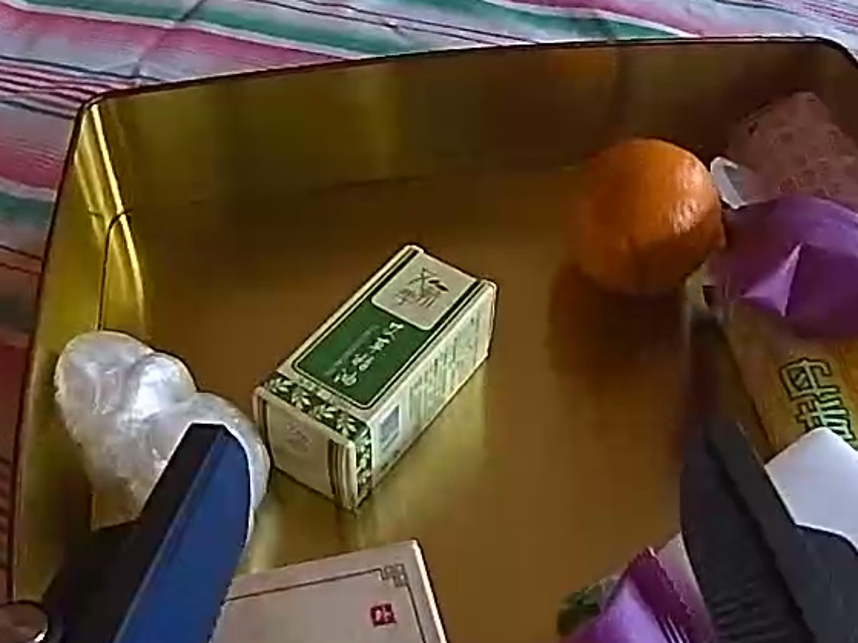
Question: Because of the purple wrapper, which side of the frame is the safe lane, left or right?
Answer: left

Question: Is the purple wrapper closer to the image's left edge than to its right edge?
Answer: no

